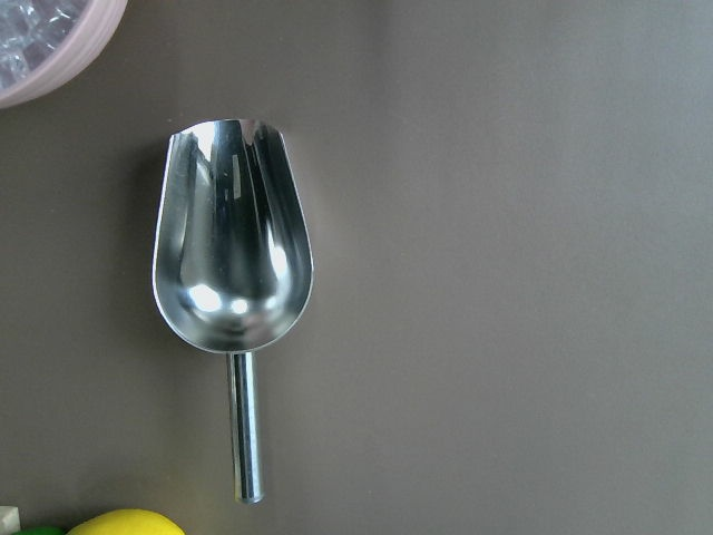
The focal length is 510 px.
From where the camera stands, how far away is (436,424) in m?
0.376

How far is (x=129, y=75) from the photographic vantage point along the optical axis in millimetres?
333

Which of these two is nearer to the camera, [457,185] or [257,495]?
[257,495]

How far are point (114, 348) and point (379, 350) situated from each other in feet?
0.610

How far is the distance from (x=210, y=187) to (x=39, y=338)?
16.5cm

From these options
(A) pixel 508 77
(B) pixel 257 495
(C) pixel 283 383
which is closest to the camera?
(B) pixel 257 495

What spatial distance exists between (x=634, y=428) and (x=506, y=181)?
0.209 metres

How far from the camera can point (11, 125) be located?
335 mm

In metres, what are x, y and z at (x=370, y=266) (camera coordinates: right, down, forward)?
(0.009, 0.001, 0.356)

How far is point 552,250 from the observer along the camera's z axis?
1.176ft

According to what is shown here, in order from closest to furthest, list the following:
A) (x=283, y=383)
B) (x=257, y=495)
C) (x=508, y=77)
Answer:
(x=257, y=495) → (x=508, y=77) → (x=283, y=383)

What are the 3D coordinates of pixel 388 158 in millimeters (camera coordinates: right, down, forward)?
(20, -72, 346)

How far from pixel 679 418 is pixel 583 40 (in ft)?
0.917

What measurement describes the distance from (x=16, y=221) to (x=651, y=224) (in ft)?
1.422

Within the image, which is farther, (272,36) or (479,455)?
(479,455)

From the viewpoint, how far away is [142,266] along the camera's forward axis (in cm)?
35.2

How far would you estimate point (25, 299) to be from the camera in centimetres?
35.4

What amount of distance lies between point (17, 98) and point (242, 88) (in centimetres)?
12.9

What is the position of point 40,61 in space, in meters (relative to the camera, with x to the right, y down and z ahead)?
(-0.163, -0.105, 0.264)

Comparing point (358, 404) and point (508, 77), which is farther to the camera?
point (358, 404)

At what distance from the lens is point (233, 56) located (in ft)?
1.092

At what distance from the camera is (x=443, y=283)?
0.360m

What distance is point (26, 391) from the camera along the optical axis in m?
0.364
